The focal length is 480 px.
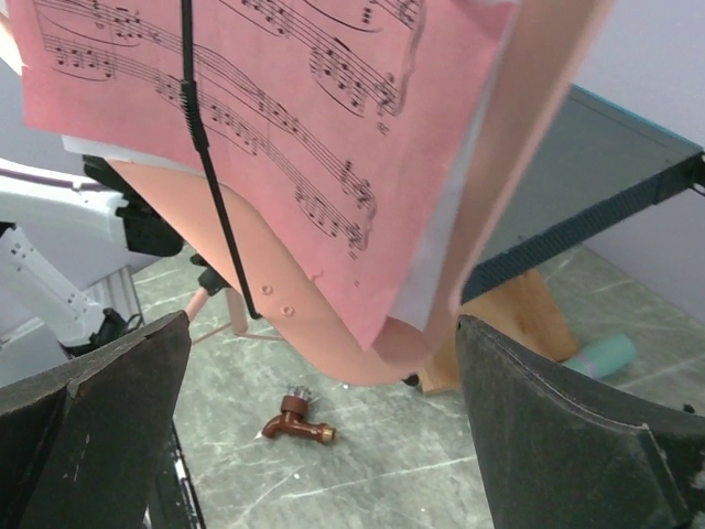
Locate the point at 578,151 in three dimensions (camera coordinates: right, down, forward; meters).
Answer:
(0.220, -0.110, 0.471)

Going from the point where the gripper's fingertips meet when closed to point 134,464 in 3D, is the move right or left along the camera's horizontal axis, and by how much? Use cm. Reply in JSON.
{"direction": "left", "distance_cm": 3.9}

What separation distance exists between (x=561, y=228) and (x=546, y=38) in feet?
1.187

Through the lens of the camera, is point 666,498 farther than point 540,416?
No

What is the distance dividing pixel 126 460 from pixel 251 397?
0.671 m

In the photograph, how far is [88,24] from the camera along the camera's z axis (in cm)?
18.9

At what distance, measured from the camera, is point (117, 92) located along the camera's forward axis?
0.203m

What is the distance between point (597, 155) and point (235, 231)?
1.289 feet

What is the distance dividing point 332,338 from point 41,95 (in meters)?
0.175

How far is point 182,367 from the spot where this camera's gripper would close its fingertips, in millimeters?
43

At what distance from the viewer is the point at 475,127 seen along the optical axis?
0.109 meters

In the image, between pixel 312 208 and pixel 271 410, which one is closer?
pixel 312 208

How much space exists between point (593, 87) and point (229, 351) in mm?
673

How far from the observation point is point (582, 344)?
0.678 m

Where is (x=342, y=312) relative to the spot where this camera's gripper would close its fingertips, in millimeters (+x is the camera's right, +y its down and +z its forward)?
(6, 0, 34)

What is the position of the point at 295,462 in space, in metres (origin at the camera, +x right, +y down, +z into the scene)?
(-0.079, 0.273, 0.657)

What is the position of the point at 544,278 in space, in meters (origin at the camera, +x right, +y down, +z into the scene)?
(0.305, 0.022, 0.768)

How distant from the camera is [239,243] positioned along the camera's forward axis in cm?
20.4

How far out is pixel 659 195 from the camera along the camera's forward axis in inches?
17.50

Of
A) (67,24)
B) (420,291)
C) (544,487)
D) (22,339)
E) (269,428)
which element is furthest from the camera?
(22,339)

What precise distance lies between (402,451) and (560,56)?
61.5 cm

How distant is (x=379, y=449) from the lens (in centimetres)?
64.3

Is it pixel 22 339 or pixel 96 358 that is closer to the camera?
pixel 96 358

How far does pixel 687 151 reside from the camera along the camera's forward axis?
43.4 cm

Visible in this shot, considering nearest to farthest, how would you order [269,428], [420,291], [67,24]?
[420,291] < [67,24] < [269,428]

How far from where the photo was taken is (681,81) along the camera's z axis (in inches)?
20.62

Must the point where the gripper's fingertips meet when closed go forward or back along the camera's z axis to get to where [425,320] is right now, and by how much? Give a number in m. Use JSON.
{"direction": "forward", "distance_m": 0.020}
